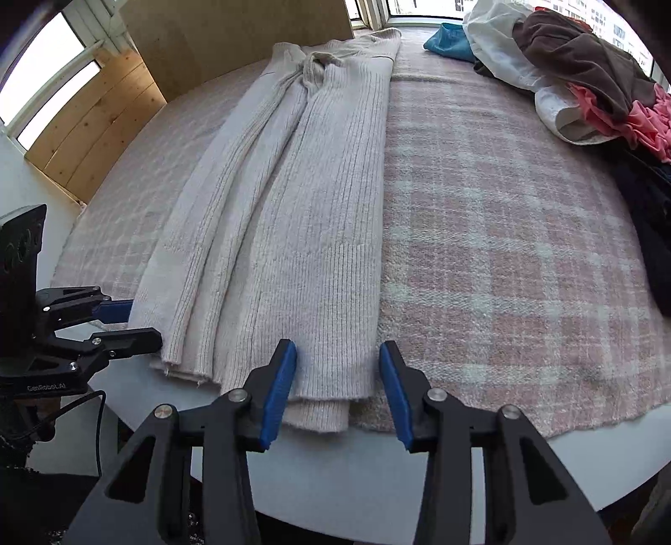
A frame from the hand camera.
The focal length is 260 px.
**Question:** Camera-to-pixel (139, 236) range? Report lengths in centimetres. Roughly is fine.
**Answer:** about 22 centimeters

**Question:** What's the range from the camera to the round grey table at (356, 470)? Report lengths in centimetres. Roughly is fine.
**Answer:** about 10 centimeters

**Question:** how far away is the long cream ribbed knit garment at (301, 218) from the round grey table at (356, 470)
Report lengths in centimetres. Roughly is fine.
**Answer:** about 14 centimeters

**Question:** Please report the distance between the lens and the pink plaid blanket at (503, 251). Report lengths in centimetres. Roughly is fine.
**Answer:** about 13 centimeters

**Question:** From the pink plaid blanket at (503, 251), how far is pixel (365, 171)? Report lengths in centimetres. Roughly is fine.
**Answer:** about 10 centimeters

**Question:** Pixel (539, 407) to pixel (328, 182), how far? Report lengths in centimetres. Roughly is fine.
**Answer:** about 18 centimeters

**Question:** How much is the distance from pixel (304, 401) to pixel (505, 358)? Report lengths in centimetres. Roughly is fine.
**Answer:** about 10 centimeters

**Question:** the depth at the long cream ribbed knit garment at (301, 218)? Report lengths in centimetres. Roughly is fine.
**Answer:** about 15 centimeters

